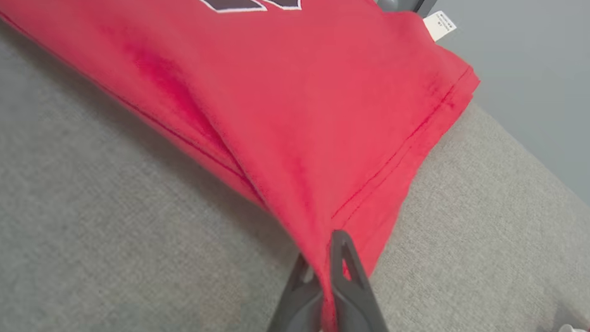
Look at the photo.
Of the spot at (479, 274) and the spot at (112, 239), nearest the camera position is the spot at (112, 239).
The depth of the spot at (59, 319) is 114 millimeters.
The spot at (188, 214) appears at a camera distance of 144 millimeters.
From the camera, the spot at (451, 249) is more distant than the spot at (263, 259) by 33 millimeters.
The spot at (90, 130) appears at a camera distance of 154 millimeters.
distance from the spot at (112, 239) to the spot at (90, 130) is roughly 54 millimeters
